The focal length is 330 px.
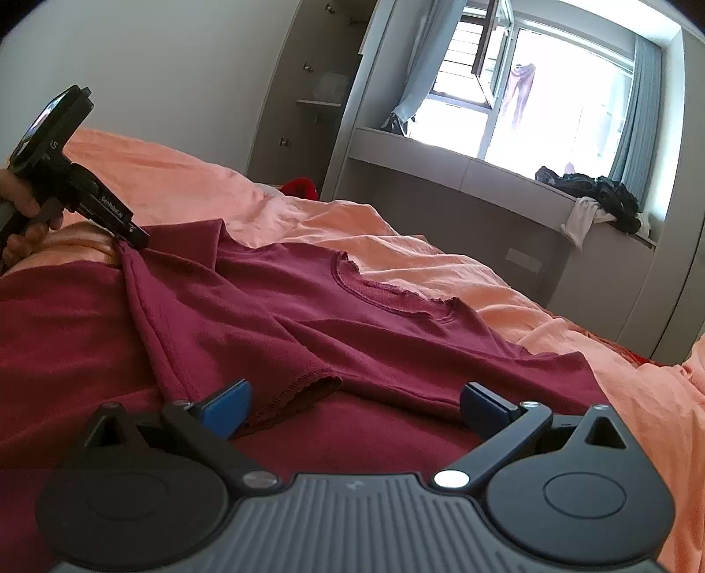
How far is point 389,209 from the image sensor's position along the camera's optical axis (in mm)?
2166

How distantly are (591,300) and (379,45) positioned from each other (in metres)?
1.781

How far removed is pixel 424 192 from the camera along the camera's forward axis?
79.87 inches

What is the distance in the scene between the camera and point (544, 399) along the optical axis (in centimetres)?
18.2

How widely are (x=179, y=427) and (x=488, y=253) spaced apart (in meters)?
2.128

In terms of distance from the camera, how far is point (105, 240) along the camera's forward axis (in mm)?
242

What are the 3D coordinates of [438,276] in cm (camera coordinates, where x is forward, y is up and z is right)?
(47.5, 4.7, 12.1)

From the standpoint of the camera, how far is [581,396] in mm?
194

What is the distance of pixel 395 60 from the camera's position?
161.5 cm

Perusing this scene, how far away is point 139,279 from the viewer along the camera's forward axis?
20.7 cm

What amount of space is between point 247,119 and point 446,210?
4.453 ft

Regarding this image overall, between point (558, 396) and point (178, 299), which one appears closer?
point (558, 396)

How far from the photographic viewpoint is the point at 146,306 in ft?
0.588

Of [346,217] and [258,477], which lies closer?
[258,477]

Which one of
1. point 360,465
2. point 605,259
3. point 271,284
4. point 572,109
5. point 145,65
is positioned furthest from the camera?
point 572,109

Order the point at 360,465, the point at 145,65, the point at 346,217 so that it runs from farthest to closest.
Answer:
the point at 145,65
the point at 346,217
the point at 360,465

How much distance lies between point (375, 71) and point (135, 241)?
182.3 cm

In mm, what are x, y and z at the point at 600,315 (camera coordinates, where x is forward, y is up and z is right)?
(1308, -39, 1217)

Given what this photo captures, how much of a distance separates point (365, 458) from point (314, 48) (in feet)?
7.625

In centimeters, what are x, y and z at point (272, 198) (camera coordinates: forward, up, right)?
(71.5, 25.4, -19.5)

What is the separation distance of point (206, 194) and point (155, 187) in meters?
0.119

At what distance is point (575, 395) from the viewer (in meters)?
0.192
